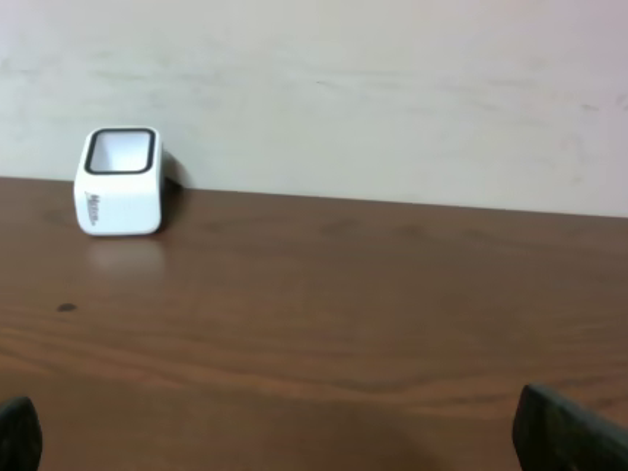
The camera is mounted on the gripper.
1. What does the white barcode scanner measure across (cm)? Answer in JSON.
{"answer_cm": 8.7}
